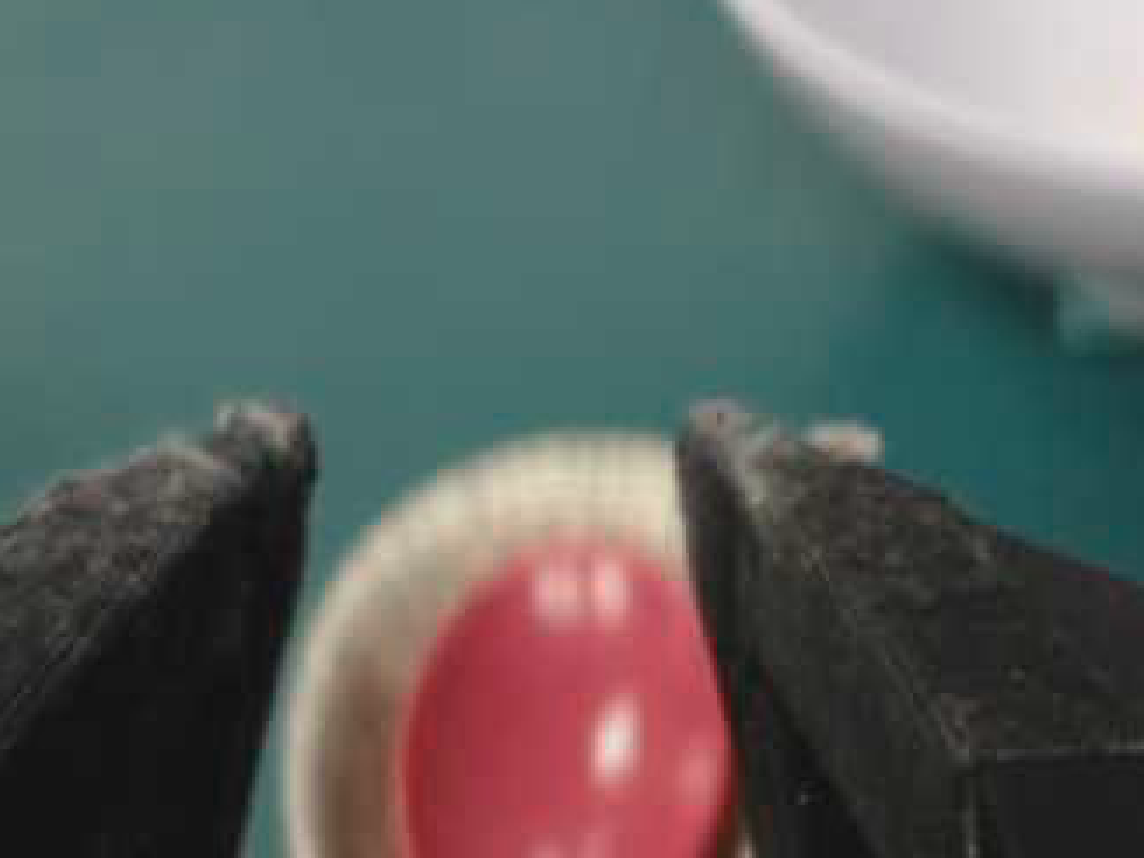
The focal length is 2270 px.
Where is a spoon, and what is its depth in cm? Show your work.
Pixel: (561, 793)
Opposite edges: (400, 835), (722, 835)
Apparent span = 722 - 400 = 322 px
Real span ≈ 3.7 cm
Depth = focal length · real span / apparent span = 2270 · 3.7 / 322 = 26.1 cm
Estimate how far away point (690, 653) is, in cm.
26.0
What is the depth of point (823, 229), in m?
0.347
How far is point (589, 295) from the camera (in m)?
0.344
